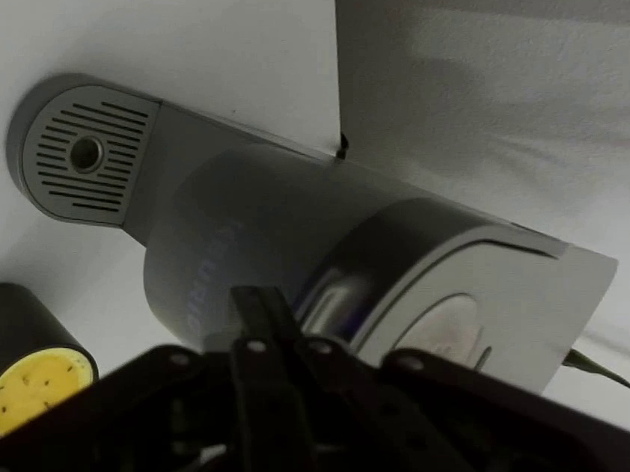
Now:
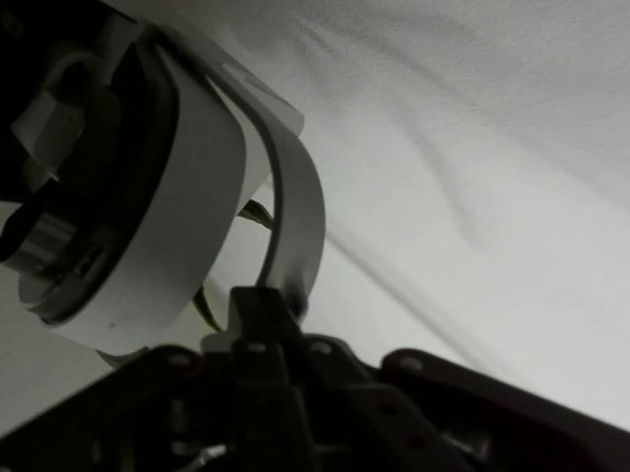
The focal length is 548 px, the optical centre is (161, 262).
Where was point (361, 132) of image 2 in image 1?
[617, 227]
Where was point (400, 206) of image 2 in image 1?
out of view
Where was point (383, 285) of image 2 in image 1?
out of view
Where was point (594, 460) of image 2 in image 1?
on the gripper
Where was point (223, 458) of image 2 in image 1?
on the gripper
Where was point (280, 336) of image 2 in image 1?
on the gripper
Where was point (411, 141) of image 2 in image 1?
out of view
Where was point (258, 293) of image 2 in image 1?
on the gripper
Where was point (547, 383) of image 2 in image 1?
out of view
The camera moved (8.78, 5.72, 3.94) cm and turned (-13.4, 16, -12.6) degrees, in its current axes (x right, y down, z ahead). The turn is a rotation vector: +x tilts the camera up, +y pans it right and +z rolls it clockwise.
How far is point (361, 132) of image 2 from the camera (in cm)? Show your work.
In image 1: (617, 227)
Lens distortion: small
Corrected for the turn = (617, 227) rotated by (13.4, -16, 12.6) degrees = (419, 184)
Disparity in x = 419 - 361 = 58 px
Pixels from centre = 419 - 161 = 258 px
Depth = (focal length * move right - pixels from centre * move ahead) / disparity = (548 * 8.78 - 258 * 3.94) / 58 = (4811.44 - 1016.52) / 58 = 3794.92 / 58 = 65.4 cm
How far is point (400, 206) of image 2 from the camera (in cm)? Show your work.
In image 1: out of view, so can't triangulate
Depth: about 66.2 cm
